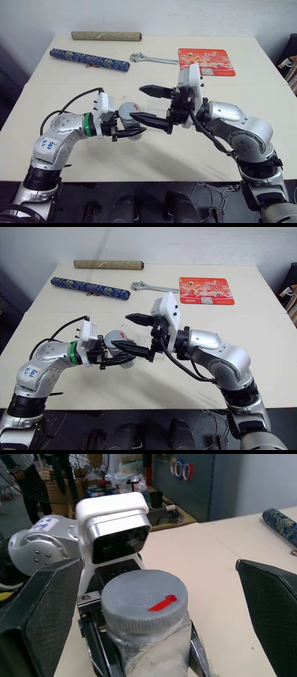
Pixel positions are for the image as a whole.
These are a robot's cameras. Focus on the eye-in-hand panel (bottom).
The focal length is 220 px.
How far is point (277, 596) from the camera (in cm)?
7.2
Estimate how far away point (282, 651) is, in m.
0.07
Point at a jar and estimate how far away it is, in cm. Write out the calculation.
Pixel: (153, 666)
Endpoints: (107, 631), (191, 631)
Size in pixels = 191 - 107 = 84 px
True size: about 4.1 cm
Depth = focal length * true size / size in pixels = 220 * 4.1 / 84 = 10.7 cm
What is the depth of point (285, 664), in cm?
6.7
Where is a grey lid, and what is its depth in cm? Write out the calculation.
Pixel: (143, 597)
Endpoints: (101, 601), (187, 601)
Size in pixels = 187 - 101 = 86 px
True size: about 4.0 cm
Depth = focal length * true size / size in pixels = 220 * 4.0 / 86 = 10.2 cm
